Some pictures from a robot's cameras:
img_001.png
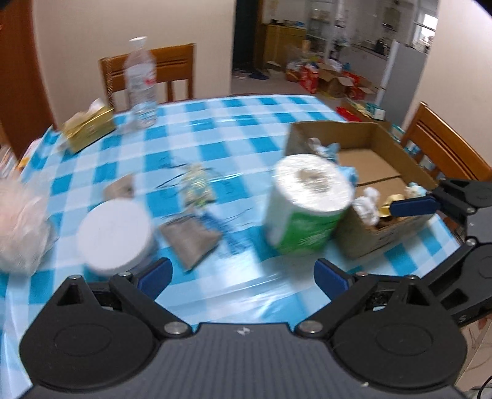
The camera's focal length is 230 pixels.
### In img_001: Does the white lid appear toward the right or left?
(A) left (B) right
(A) left

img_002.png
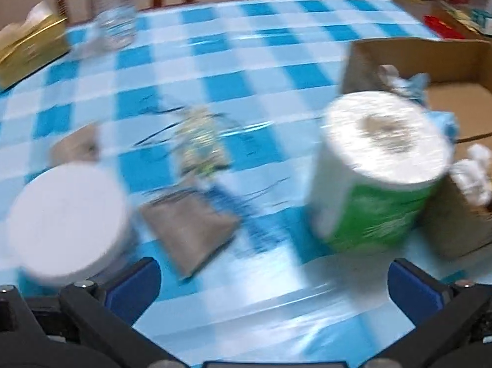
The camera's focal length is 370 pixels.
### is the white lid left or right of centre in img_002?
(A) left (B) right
(A) left

